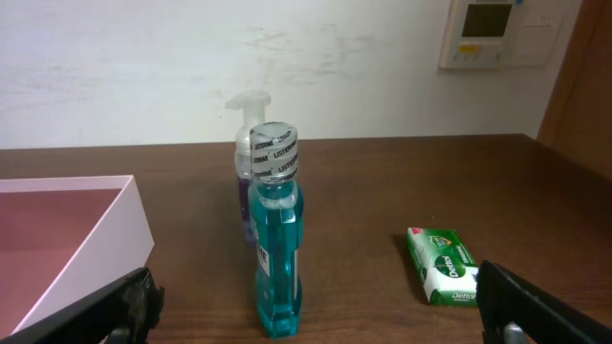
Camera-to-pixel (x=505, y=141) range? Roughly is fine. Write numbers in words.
sixty-five centimetres
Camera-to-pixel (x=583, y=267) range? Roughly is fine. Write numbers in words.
thirty-four centimetres
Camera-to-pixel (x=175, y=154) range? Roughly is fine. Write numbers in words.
fifty-seven centimetres
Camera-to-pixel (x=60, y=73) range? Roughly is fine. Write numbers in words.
fifty-four centimetres
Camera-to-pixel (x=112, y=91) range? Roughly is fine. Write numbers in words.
fifty-six centimetres
